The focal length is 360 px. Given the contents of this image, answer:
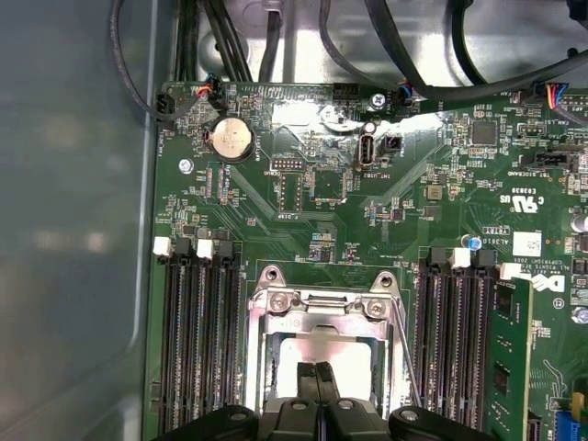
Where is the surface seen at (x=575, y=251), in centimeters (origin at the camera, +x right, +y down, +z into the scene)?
(13.4, 1.3, 17.1)

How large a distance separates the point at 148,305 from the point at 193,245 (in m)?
0.04

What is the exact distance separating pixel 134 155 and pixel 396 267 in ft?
0.45

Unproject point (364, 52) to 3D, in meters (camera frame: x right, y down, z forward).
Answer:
(0.037, -0.092, 0.193)

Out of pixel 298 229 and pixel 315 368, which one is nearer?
pixel 315 368

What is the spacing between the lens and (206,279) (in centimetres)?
17.8

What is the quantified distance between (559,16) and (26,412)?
286 millimetres

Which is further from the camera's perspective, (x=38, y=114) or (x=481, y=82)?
(x=481, y=82)

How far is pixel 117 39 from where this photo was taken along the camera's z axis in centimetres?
14.4

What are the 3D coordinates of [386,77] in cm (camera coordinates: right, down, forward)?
(4.9, -7.8, 19.1)

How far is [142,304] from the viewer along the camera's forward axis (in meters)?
0.18

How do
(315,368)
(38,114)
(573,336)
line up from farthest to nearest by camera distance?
(573,336) → (315,368) → (38,114)

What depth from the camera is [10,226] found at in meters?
0.10

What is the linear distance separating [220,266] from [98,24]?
4.41 inches

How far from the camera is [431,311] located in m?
0.17

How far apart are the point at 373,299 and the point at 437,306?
0.102ft

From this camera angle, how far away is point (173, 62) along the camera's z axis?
20.0 centimetres

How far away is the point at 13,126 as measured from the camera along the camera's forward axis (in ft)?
0.34

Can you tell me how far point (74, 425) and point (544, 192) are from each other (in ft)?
0.74

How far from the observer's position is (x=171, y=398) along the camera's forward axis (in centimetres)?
18.1

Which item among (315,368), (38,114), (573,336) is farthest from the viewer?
(573,336)

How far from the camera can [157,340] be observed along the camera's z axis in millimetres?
183
